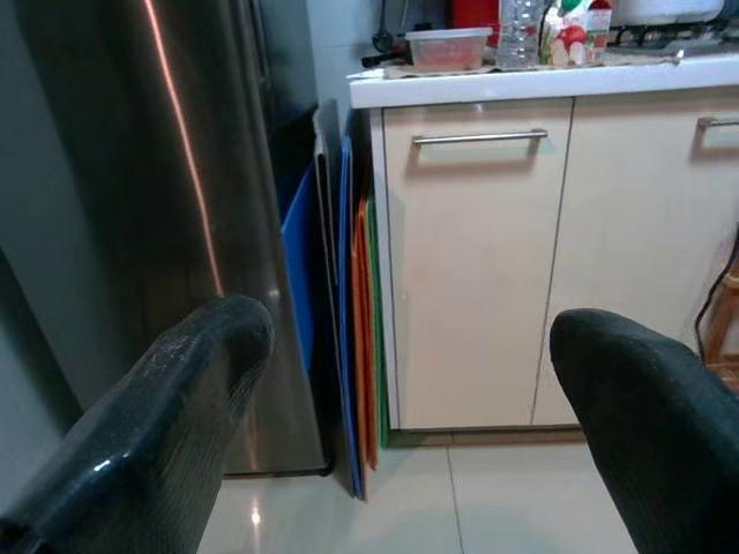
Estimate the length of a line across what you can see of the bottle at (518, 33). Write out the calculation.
Real size ≈ 5.7 cm
Opposite edges: (500, 32), (539, 35)
Size in the image = √((539 − 500)² + (35 − 32)²) = 39 px
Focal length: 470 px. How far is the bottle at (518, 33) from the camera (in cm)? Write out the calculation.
Distance = focal length × real size ÷ size in the image = 470 × 5.7 ÷ 39 = 68.7 cm
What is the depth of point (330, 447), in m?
0.98
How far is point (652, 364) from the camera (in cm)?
7.4
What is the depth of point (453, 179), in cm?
73.9
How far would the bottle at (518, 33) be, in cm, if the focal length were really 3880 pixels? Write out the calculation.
Distance = focal length × real size ÷ size in the image = 3880 × 5.7 ÷ 39 = 567.1 cm
